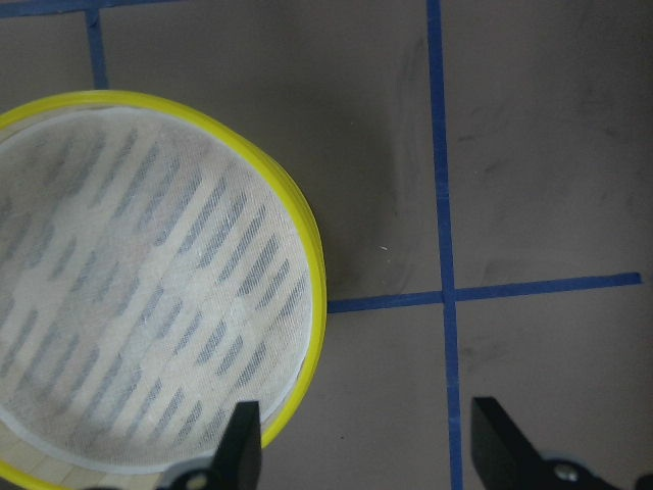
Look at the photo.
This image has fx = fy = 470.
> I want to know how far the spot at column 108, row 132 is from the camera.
25.2 cm
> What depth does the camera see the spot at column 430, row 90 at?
34.5 cm
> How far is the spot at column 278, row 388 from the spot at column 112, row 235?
12.9 cm
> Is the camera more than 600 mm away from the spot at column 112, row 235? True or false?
false
